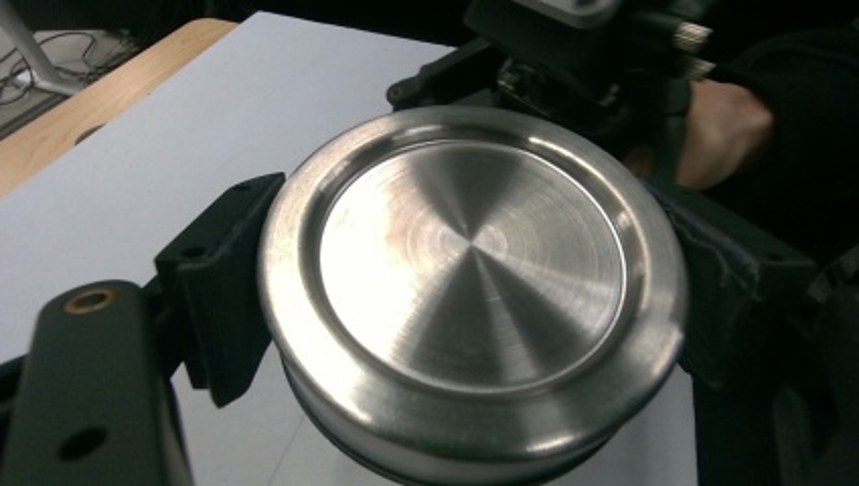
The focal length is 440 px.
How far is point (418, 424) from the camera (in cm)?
6.2
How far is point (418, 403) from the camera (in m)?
0.06
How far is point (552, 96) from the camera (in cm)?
15.2
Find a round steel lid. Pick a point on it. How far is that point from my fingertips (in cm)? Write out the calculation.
Where the fingertips would meet: at (449, 224), depth: about 10.8 cm
Round steel lid: at (473, 280), depth: about 7.8 cm
Ahead = object depth - fingertip depth = 7.8 - 10.8 = -3.0 cm
Right of the fingertips: about 0.3 cm
Down from the fingertips: about 1.1 cm
Straight-line distance = sqrt(ahead^2 + right^2 + down^2) = sqrt((-3.0)^2 + 0.3^2 + 1.1^2) = 3.2 cm
